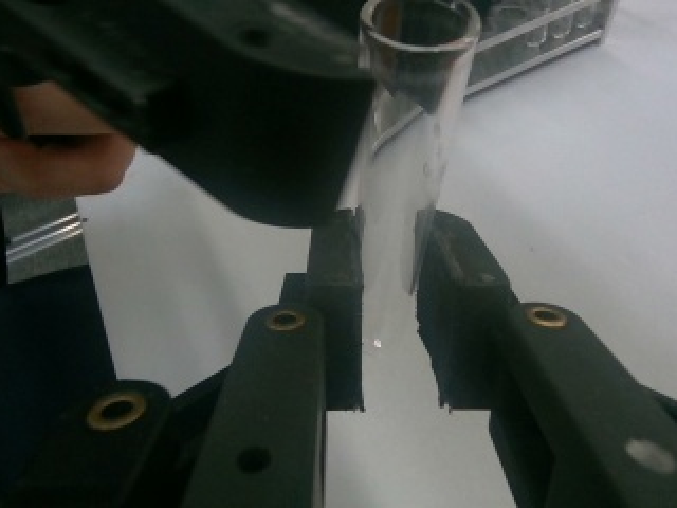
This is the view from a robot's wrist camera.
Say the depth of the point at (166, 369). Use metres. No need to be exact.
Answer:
I'd estimate 0.22 m.
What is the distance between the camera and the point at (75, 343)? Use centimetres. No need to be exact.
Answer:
Roughly 27 cm from the viewpoint.
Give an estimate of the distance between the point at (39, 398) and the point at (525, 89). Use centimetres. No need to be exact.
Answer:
Roughly 36 cm.
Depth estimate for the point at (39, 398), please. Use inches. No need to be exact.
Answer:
Looks like 10 in.
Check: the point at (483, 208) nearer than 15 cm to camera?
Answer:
No.
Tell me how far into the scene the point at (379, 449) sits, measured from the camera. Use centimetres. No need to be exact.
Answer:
It's 19 cm away.
